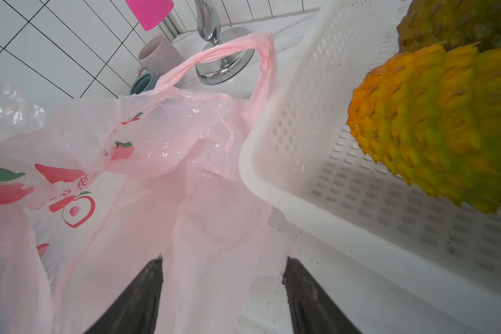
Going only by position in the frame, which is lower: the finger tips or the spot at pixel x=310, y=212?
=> The finger tips.
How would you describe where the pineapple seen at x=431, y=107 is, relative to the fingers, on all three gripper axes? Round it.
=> Right: 5in / up: 2in / forward: 3in.
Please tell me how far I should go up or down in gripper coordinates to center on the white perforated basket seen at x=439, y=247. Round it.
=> Down: 2in.
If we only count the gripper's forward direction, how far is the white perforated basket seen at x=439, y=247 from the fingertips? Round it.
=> 2in.
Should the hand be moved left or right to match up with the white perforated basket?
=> Right.
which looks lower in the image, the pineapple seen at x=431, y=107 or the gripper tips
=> The gripper tips.
